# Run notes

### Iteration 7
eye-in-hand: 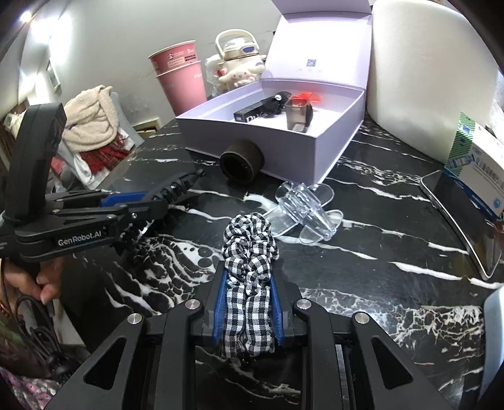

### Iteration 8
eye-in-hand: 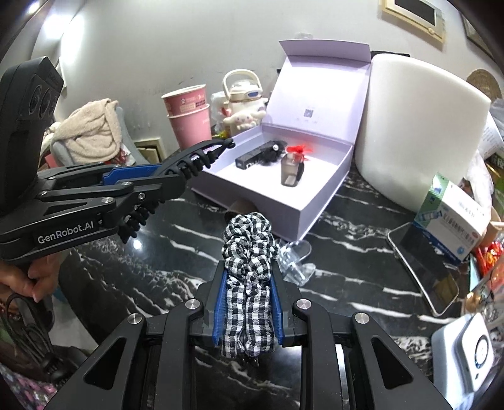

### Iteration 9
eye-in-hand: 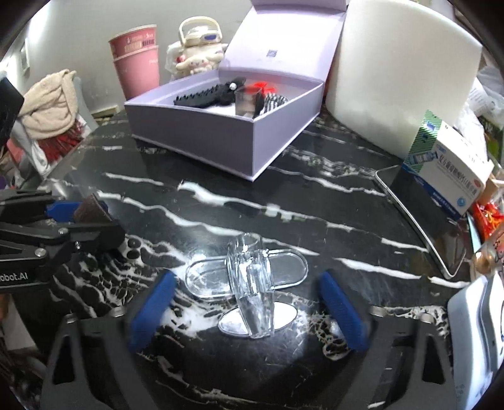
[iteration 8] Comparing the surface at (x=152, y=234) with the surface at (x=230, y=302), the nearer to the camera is the surface at (x=230, y=302).
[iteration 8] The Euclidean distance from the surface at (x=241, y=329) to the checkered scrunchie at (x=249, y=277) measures 1 inch.
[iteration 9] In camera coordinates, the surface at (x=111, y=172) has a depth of 8 inches.
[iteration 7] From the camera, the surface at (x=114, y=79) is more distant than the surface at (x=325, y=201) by 22 inches.
